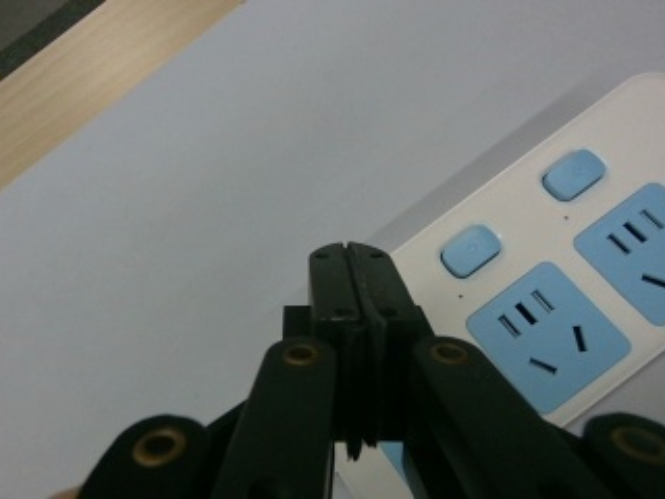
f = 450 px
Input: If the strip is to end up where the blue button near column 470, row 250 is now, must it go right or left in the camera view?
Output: Left.
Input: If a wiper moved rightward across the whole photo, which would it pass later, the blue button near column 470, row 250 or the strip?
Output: The strip.
